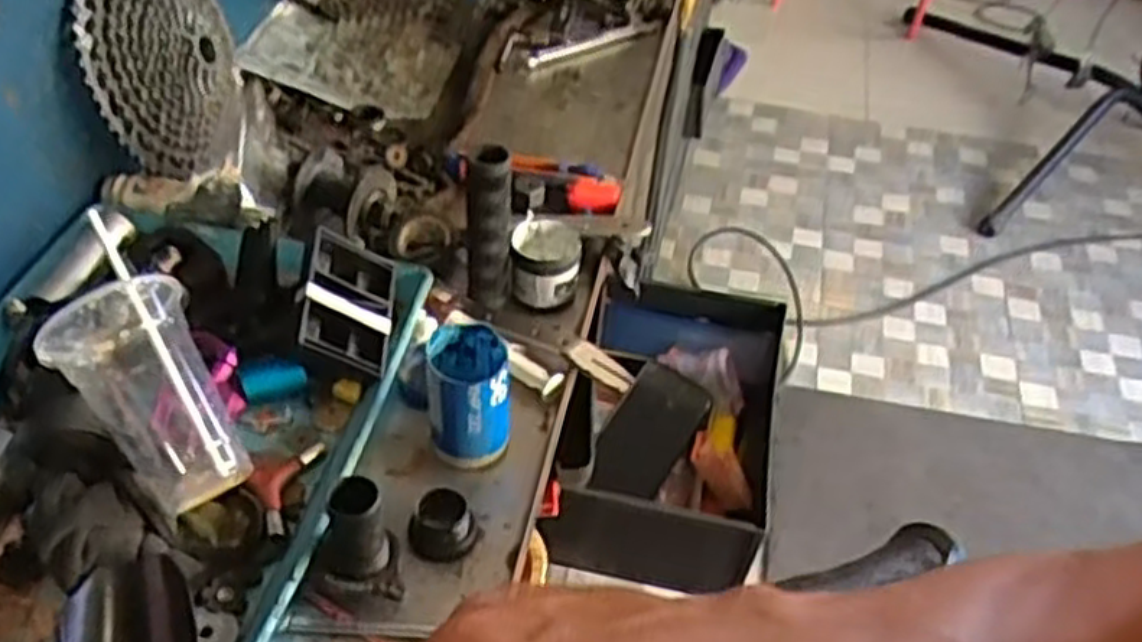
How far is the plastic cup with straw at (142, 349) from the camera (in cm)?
63.3
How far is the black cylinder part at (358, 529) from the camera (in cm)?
60.5
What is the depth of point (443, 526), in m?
0.63
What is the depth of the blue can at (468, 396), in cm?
67.8
